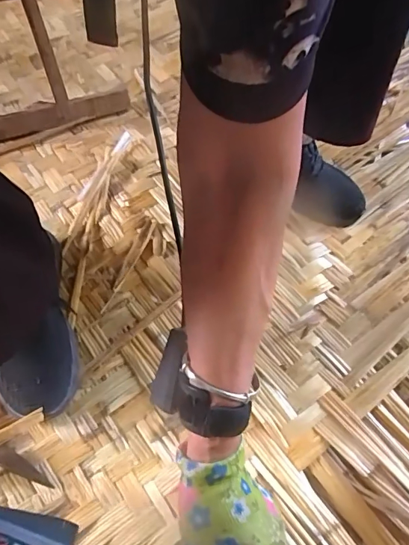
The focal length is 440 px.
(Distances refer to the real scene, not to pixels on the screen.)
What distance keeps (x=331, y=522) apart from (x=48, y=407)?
11.62 inches

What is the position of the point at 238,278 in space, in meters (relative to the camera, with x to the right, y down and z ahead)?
(0.022, 0.005, 0.283)

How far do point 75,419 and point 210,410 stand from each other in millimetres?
216

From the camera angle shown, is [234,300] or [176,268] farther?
[176,268]

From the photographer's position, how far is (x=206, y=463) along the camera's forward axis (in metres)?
0.300

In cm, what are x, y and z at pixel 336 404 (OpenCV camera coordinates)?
(13.8, 13.8, 44.5)

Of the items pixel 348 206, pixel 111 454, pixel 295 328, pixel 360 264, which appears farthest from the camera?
pixel 348 206

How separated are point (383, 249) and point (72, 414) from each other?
1.367 ft

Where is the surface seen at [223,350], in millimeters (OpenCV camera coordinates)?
(13, 53, 292)

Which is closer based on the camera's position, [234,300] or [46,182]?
[234,300]

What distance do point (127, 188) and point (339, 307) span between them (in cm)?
32.3

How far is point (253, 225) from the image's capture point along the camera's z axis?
27.1 centimetres

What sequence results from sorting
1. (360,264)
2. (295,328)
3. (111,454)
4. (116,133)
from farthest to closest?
(116,133) → (360,264) → (295,328) → (111,454)

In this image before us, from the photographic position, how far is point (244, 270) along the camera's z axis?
28.1cm

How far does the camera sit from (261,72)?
211mm

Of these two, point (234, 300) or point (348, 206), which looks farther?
point (348, 206)

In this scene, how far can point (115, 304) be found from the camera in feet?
1.711

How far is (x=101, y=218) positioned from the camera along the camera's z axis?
587 mm

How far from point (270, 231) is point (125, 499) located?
29.3cm

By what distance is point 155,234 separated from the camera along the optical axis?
56.9 centimetres

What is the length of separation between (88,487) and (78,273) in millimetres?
243

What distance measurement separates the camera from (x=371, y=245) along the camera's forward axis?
568mm

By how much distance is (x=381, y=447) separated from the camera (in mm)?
415
